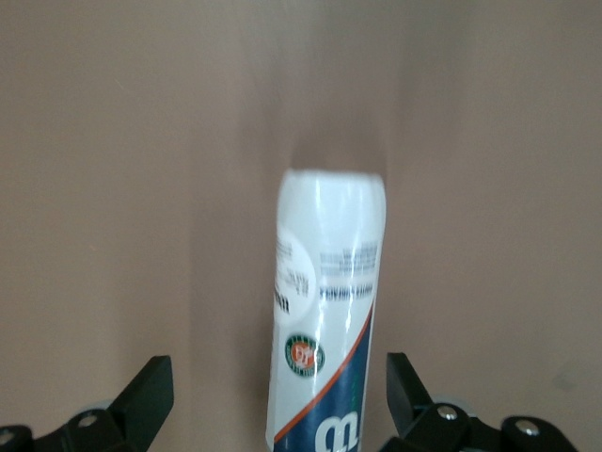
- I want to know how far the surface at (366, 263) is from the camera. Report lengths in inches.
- Approx. 9.5 in.
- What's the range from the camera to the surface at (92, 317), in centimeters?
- Approx. 31.9 cm.
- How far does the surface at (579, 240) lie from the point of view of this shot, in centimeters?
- Approx. 29.2 cm.
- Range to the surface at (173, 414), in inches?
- Approx. 13.2 in.
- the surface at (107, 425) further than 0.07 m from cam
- Yes.
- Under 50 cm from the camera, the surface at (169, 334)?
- Yes.
